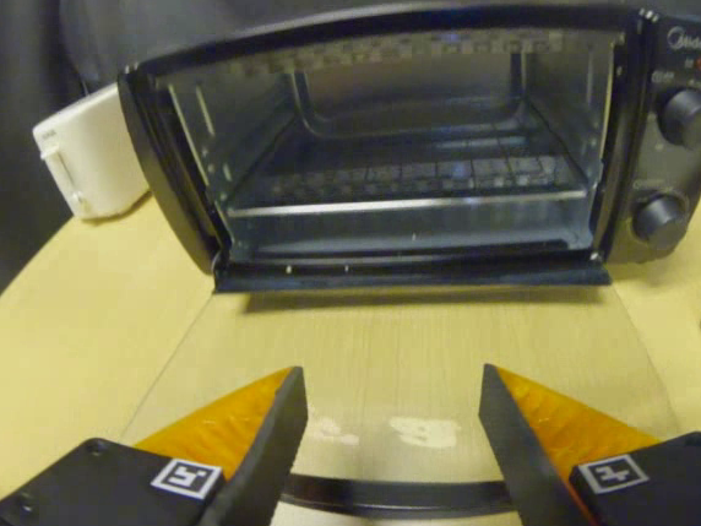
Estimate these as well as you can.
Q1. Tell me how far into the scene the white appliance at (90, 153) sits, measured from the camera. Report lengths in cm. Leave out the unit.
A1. 39.5

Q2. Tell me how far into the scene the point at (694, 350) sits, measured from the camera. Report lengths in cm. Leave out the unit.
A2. 18.4

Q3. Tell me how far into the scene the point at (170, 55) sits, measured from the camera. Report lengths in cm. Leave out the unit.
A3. 17.3

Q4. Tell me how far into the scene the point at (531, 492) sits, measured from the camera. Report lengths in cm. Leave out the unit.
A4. 8.0

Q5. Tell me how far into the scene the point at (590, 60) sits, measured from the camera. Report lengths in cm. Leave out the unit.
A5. 17.3

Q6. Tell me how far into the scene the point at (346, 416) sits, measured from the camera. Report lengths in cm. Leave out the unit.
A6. 22.2

